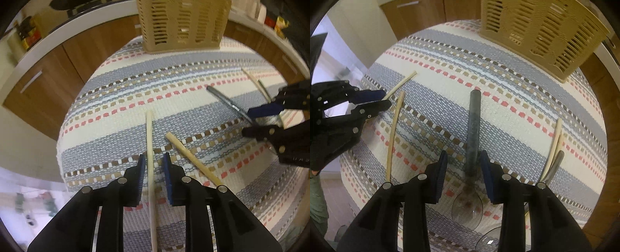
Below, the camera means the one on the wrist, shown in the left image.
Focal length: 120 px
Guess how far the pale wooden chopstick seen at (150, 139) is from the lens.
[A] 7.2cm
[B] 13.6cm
B
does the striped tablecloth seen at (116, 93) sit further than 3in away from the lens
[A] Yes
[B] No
A
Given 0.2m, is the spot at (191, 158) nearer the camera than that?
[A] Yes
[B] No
A
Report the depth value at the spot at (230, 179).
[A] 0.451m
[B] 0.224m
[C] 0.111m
C
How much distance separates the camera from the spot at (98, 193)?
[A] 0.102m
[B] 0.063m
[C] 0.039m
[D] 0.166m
B
